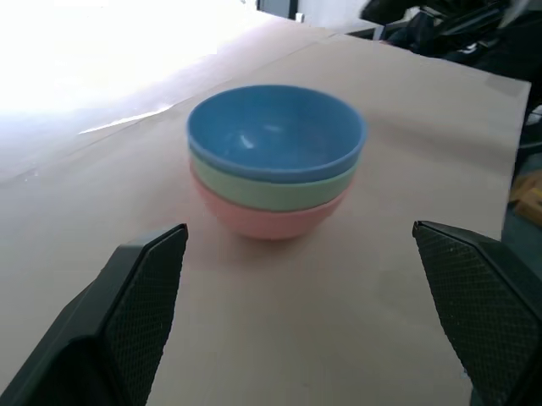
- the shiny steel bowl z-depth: no shiny steel bowl in view
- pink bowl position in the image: <272, 222>
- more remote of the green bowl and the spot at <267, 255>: the spot at <267, 255>
